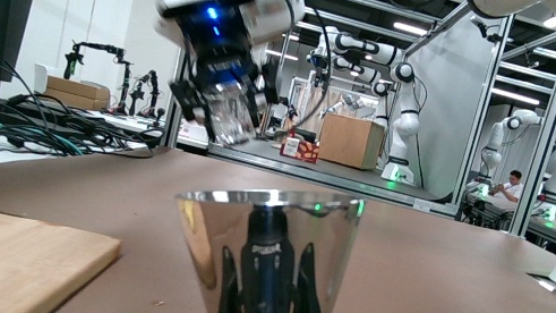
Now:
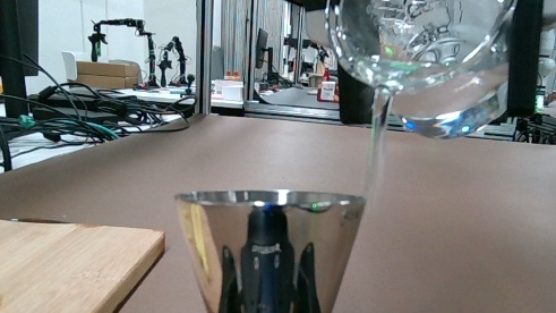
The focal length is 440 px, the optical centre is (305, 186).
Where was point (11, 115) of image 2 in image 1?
out of view
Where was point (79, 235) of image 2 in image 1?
[42, 230]
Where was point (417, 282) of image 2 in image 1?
out of view
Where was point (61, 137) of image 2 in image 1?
[25, 144]
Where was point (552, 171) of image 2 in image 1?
[479, 249]
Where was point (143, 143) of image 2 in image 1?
[106, 163]
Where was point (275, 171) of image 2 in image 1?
hidden
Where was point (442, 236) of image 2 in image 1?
[369, 285]
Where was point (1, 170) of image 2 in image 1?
out of view
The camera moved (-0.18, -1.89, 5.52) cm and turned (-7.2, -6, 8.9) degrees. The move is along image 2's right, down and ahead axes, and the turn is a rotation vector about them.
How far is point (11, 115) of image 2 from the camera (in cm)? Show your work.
In image 1: out of view, so can't triangulate
Estimated depth ≈ 86.6 cm
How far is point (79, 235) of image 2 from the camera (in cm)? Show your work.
In image 1: (42, 230)
Lens distortion: small
Corrected for the turn = (42, 230) rotated by (7.2, 6, -8.9) degrees = (108, 208)
Disparity in x = 108 - 79 = 29 px
Pixels from centre = 108 - 305 = -197 px
Depth = (focal length * move right - pixels from centre * move ahead) / disparity = (440 * (-0.18) - (-197) * 5.52) / 29 = (-79.2 - (-1087.44)) / 29 = 1008.24 / 29 = 34.8 cm
